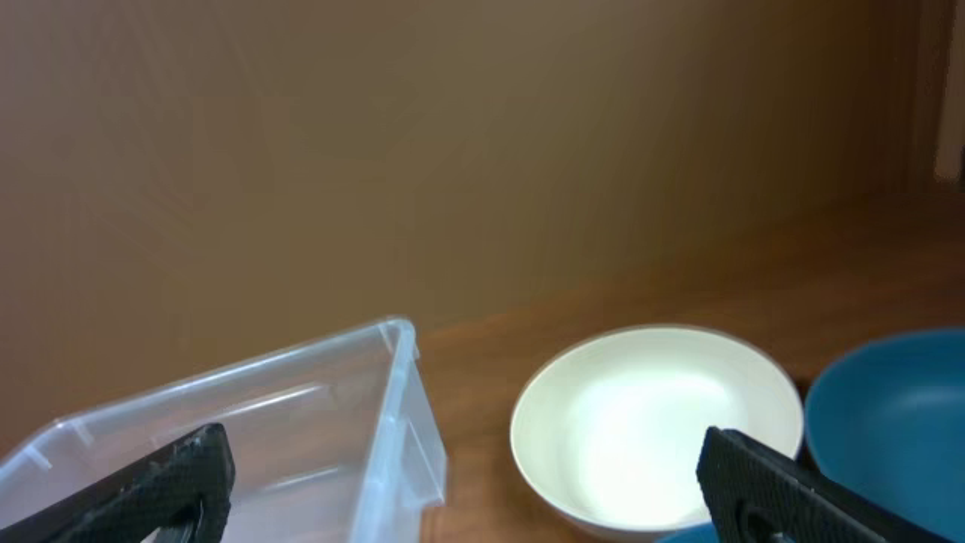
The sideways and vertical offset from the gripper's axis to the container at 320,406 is 147 mm left and 229 mm down.
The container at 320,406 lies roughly 392 mm from the fingertips.
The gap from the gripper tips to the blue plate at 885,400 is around 376 mm.
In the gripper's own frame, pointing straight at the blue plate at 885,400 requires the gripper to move down.
